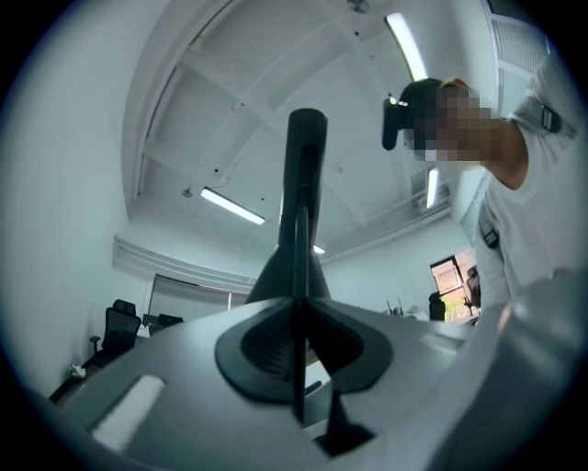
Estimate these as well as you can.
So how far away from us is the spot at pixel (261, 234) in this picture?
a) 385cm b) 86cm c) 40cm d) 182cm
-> a
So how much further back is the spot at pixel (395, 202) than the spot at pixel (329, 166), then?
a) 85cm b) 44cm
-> a
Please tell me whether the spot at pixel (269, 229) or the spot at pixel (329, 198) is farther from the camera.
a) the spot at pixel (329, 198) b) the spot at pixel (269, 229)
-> b
